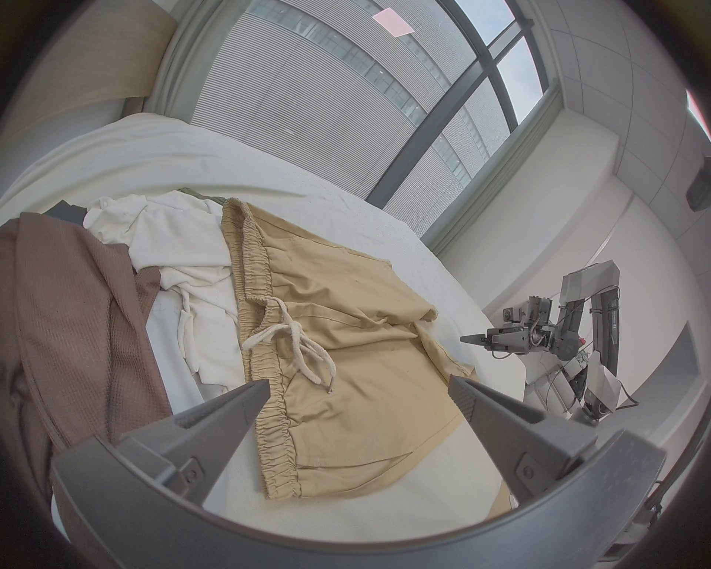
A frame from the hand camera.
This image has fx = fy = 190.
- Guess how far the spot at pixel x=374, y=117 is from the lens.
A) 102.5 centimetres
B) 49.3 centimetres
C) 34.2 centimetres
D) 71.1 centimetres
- A)
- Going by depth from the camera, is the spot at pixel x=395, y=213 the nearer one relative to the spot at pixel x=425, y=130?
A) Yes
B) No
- B)
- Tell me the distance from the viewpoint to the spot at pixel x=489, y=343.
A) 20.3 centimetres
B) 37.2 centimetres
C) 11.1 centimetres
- B)
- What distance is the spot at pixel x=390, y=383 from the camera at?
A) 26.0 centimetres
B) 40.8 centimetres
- A)
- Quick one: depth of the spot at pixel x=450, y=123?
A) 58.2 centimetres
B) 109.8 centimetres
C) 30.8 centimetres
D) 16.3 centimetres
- B)
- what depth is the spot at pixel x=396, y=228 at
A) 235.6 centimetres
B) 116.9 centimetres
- B)
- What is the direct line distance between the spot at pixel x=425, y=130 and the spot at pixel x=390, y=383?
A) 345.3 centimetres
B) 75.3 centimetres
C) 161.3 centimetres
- C)
